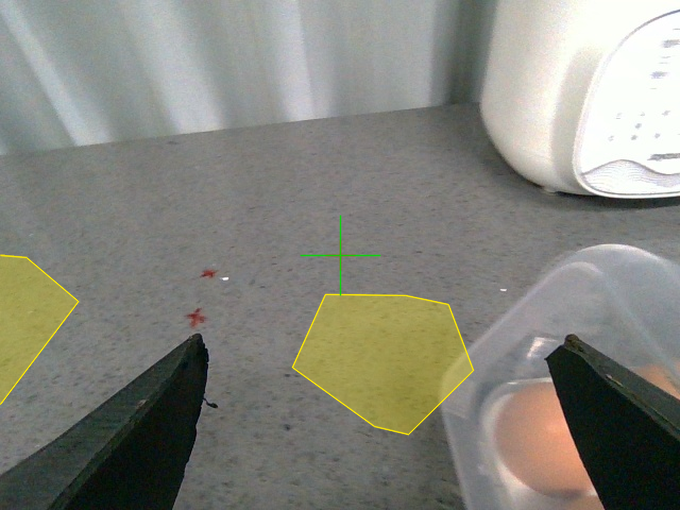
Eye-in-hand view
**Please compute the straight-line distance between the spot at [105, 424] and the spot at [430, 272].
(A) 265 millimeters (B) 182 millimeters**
A

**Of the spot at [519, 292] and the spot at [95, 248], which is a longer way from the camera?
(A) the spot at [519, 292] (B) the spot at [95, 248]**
B

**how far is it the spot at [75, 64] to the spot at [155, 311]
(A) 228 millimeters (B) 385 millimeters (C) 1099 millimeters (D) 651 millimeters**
B

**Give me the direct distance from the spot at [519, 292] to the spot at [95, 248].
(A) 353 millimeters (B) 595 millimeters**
A

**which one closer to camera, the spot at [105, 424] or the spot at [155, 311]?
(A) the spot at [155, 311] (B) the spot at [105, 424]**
B

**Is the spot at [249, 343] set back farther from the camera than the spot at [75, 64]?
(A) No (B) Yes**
A

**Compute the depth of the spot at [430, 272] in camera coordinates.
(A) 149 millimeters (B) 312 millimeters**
B

